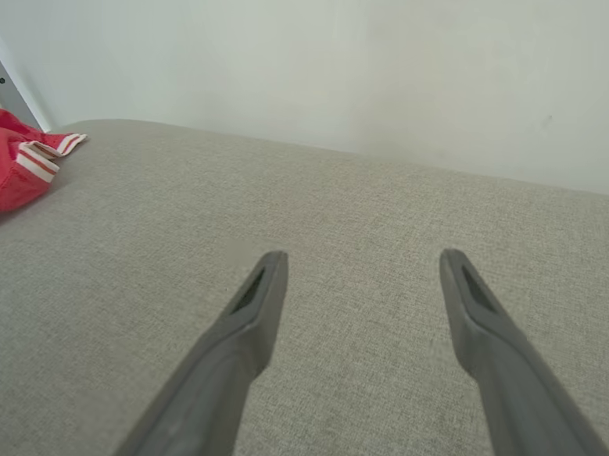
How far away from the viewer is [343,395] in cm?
17.0

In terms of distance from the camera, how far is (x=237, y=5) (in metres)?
0.500

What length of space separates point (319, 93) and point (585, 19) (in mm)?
314

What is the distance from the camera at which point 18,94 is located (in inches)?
35.30

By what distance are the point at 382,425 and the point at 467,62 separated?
37.1cm

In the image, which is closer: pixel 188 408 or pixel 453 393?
pixel 188 408

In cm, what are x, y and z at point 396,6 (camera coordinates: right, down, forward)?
(9.6, -23.7, 39.0)

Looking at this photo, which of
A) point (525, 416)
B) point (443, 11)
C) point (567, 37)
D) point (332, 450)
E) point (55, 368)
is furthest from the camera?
point (443, 11)

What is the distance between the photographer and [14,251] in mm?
304

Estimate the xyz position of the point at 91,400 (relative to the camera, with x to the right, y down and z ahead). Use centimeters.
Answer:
(-9.8, 8.1, 19.7)

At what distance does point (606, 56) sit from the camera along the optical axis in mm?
307

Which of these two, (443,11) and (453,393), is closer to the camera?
(453,393)

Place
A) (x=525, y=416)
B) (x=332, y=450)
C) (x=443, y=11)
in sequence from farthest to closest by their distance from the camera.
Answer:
1. (x=443, y=11)
2. (x=332, y=450)
3. (x=525, y=416)

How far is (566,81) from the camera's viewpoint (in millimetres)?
337

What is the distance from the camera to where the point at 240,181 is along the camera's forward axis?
334 millimetres

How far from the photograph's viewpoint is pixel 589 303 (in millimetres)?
179

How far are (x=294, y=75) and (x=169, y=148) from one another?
0.652 ft

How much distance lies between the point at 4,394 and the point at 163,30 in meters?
0.539

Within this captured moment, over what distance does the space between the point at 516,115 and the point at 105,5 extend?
0.629 metres

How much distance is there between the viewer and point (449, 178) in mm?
310

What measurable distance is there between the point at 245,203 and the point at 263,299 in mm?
215

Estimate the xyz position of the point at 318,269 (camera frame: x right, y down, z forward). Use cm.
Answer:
(0.9, 2.5, 23.1)

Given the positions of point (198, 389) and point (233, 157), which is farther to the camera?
point (233, 157)
